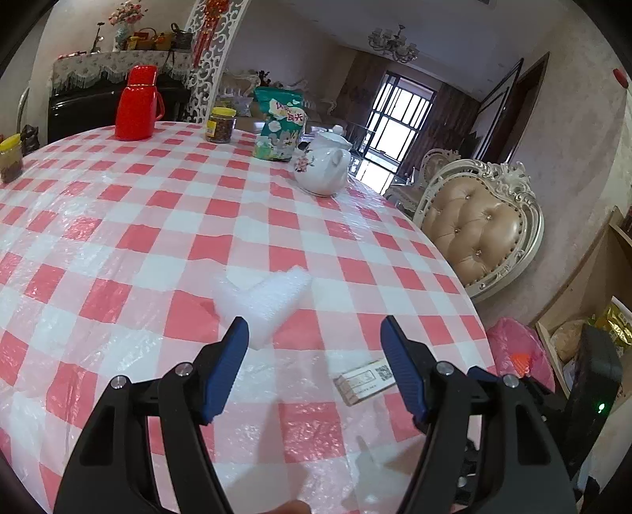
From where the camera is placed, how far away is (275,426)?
0.552ft

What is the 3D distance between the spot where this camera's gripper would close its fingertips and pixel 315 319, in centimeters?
15.1

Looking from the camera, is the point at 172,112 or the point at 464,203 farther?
the point at 172,112

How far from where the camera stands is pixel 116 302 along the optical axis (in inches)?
7.53

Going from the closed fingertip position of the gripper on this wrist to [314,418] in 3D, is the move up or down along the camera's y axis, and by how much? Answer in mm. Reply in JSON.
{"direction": "down", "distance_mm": 107}

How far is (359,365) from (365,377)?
0.030 meters

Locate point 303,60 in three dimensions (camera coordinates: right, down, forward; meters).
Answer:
(-0.217, -3.773, 3.453)

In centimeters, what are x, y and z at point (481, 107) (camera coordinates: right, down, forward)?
(320.5, -293.3, 316.8)

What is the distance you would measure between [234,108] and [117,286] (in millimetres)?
2989

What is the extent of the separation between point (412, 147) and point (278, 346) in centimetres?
529.8

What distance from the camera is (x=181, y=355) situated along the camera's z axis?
0.186 metres

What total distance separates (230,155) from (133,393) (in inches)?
25.89

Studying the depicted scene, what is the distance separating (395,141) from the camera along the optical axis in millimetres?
4843

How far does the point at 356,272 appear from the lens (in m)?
0.378

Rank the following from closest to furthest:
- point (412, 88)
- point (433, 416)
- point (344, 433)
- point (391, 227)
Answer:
point (433, 416) → point (344, 433) → point (391, 227) → point (412, 88)

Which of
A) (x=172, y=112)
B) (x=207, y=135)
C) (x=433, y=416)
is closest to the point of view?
(x=433, y=416)

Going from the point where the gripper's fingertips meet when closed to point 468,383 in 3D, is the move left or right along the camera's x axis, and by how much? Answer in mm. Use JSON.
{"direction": "right", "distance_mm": 56}

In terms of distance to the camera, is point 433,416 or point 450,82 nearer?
point 433,416

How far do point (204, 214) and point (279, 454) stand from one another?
347 millimetres

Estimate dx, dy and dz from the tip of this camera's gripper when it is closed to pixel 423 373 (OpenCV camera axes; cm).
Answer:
(4.0, 0.7, -5.4)

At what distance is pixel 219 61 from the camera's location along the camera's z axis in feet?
5.191

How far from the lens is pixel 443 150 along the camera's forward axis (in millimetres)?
2238

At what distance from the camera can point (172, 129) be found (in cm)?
65.6

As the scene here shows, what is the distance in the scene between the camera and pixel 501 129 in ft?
5.230

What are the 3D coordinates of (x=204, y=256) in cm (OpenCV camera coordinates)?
(-14.2, -0.4, 29.2)

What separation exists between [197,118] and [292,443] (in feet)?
8.832

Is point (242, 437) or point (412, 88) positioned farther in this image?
point (412, 88)
